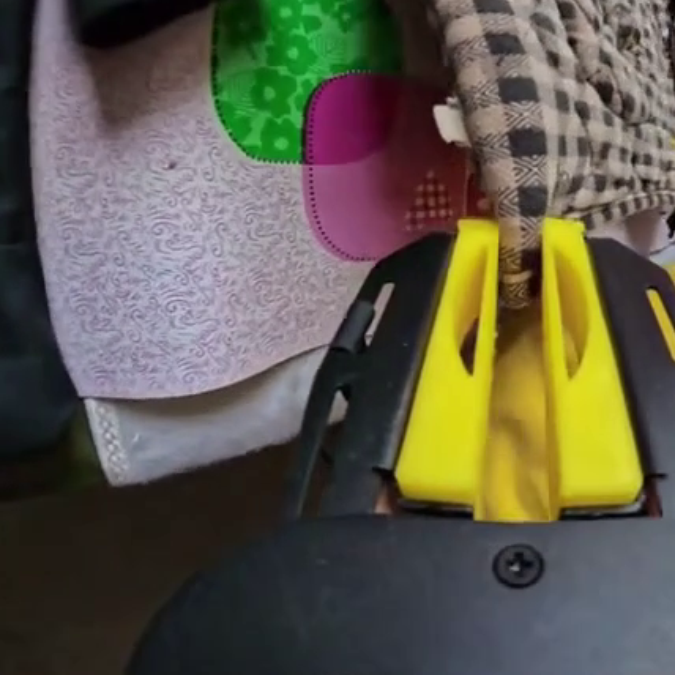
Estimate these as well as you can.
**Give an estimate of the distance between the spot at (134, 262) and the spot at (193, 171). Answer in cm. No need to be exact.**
Roughly 6 centimeters

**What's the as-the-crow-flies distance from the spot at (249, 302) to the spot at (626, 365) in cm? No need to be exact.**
Roughly 22 centimeters

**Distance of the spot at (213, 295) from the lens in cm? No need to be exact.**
Roughly 25 centimeters

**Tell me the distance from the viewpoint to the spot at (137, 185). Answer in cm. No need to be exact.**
Roughly 22 centimeters

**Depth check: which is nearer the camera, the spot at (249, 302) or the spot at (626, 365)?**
The spot at (626, 365)

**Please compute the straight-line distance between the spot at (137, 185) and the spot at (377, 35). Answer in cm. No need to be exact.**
Roughly 18 centimeters

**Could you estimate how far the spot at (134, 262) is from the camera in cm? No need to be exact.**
Roughly 23 centimeters

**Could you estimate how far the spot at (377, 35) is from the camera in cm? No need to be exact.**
Roughly 25 centimeters

